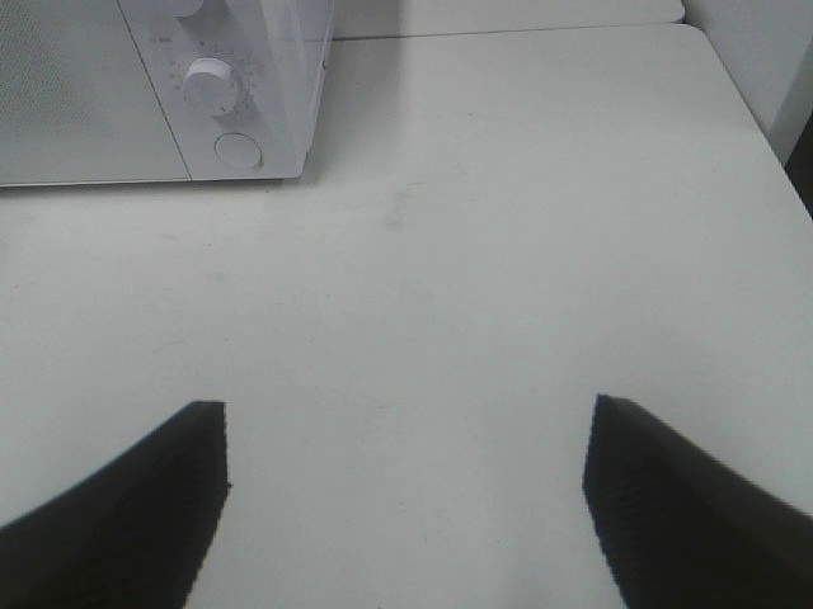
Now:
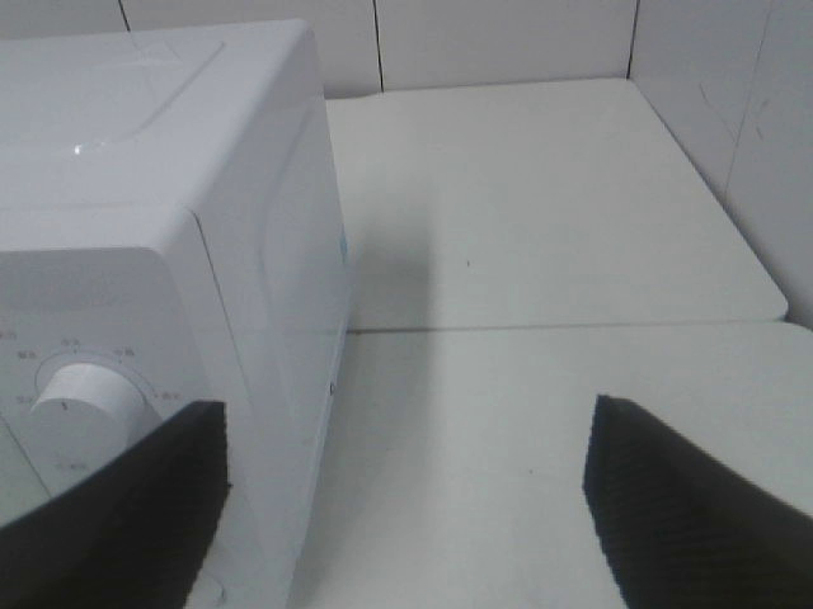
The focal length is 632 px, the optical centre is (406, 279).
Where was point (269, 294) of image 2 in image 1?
out of view
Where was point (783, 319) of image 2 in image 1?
[680, 21]
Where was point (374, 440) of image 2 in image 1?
[357, 103]
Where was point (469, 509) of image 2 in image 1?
[426, 137]
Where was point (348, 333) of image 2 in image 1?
[335, 37]
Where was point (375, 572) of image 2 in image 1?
[360, 169]
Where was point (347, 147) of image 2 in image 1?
out of view
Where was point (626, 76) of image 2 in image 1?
out of view
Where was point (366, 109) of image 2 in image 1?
out of view
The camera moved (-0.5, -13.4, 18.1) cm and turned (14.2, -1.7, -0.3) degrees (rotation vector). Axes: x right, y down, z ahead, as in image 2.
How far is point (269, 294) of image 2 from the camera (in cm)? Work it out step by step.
Match in image 1: out of view, so can't triangulate
Depth: about 32.9 cm
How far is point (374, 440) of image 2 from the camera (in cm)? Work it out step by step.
Match in image 1: (357, 103)
Lens distortion: small
Corrected for the turn = (357, 103) rotated by (-14.2, 1.7, 0.3) degrees = (378, 264)
Parallax in y = 264 - 440 = -176 px
Pixels from centre = 264 - 279 = -15 px
Depth = (focal length * move down - pixels from centre * move ahead) / parallax = (632 * (-13.4) - (-15) * 18.1) / (-176) = (-8468.8 - (-271.5)) / (-176) = -8197.3 / (-176) = 46.6 cm
